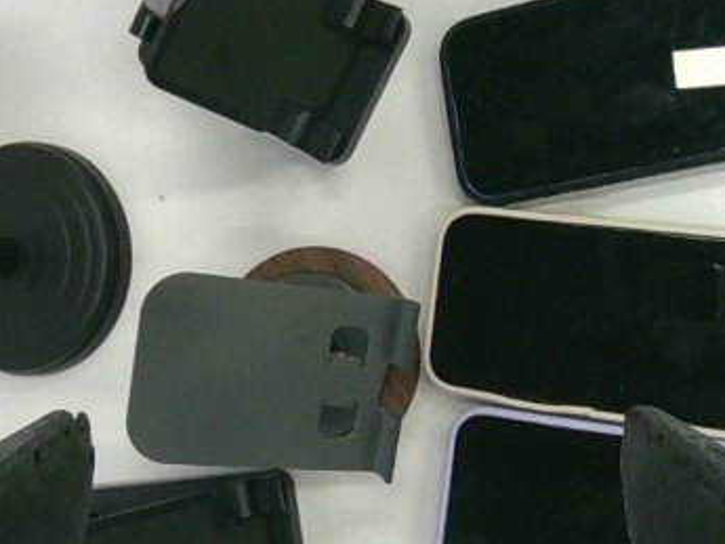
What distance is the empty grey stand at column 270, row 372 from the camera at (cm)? roughly 32.5cm
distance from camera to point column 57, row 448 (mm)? roughly 130mm
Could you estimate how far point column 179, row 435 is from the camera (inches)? roughly 12.4in
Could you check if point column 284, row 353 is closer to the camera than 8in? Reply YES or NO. NO
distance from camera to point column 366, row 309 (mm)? roughly 337mm
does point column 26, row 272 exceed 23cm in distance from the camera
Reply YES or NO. YES
